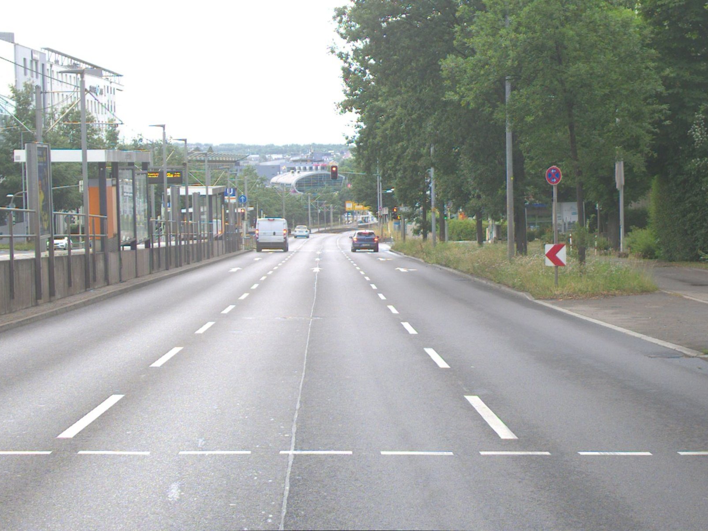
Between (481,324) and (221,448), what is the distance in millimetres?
15056

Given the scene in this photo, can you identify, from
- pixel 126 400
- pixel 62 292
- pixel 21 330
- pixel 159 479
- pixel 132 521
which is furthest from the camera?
pixel 62 292

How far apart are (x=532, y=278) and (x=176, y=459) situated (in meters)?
27.2

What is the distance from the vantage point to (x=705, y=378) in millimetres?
16424

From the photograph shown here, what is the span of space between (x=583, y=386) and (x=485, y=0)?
28.7 metres

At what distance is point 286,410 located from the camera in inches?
519

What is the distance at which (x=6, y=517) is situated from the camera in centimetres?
829

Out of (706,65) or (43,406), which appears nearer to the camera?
(43,406)

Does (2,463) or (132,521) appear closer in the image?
(132,521)

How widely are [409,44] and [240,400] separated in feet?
107

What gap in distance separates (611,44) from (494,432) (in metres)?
26.5

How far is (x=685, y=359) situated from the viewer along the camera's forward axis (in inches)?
735

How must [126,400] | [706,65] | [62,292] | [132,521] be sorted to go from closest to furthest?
1. [132,521]
2. [126,400]
3. [62,292]
4. [706,65]

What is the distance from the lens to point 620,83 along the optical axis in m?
35.8

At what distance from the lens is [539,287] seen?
3586 cm

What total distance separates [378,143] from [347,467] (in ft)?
229

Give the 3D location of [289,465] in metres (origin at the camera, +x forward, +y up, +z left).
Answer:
(10.07, -1.32, 0.43)

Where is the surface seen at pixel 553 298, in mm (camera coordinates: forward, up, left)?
(34007, -730, -4471)

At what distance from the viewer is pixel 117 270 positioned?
38437mm

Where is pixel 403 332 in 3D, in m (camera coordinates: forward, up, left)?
(23.81, -1.04, -0.77)

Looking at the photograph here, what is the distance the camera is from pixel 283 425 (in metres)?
12.3

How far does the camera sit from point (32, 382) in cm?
1544

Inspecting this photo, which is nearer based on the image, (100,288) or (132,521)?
(132,521)
